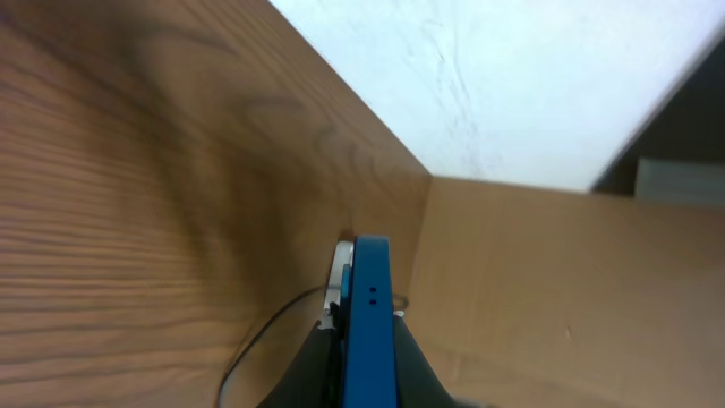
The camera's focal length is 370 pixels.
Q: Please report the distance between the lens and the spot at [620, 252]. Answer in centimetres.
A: About 75.6 centimetres
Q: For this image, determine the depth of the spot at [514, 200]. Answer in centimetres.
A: About 86.6 centimetres
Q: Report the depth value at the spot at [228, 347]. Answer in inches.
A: About 14.4 inches
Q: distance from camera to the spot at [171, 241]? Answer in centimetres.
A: About 28.9 centimetres
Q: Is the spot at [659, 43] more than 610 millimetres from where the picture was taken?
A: No
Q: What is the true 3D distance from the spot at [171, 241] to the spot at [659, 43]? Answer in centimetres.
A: About 42.0 centimetres
